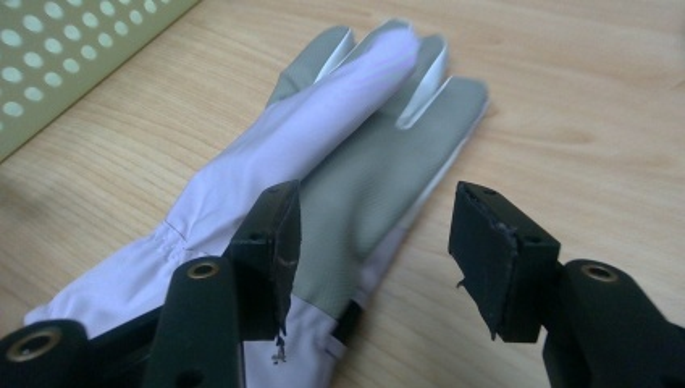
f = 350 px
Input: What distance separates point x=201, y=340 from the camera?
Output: about 0.050 meters
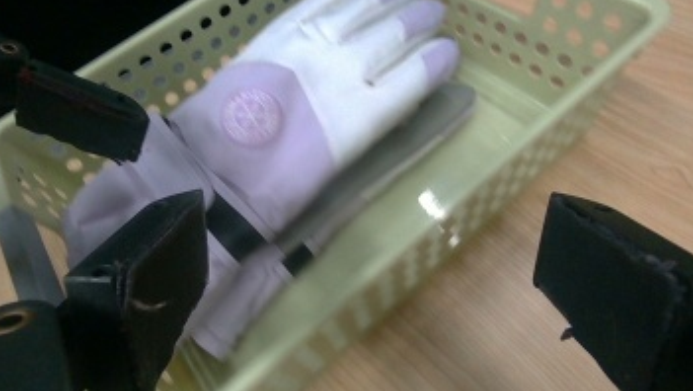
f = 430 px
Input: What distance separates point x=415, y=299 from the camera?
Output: about 0.225 meters
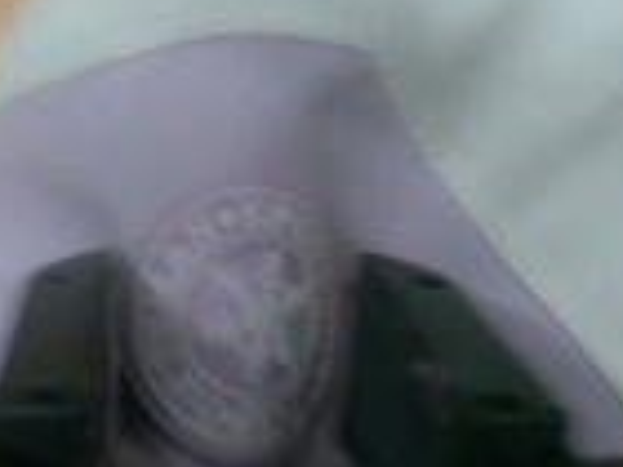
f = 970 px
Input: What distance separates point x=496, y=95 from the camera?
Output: about 0.117 meters
